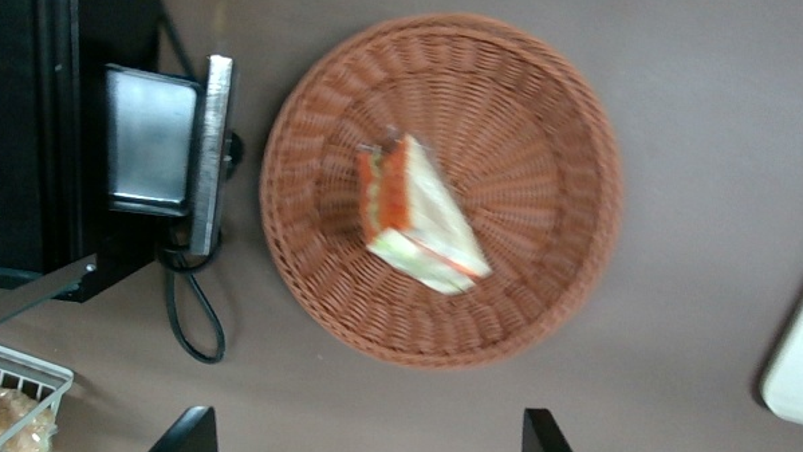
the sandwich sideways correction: 1.5 centimeters to the right
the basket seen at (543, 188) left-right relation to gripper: right
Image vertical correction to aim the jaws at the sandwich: up
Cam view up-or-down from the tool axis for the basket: up
